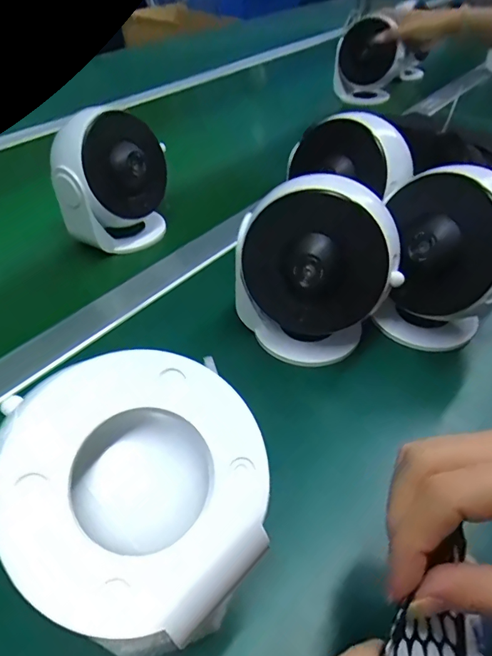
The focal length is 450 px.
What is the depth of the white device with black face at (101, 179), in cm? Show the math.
Edge pixels: (105, 107), (106, 253)
True span ≈ 14.0 cm
Span in the image = √((106 − 105)² + (253 − 107)²) = 146 px
Depth = focal length × true span / span in the image = 450 × 14.0 / 146 = 43.2 cm
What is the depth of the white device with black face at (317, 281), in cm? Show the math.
Edge pixels: (317, 174), (317, 367)
True span ≈ 13.7 cm
Span in the image = 367 − 174 = 193 px
Depth = focal length × true span / span in the image = 450 × 13.7 / 193 = 31.9 cm
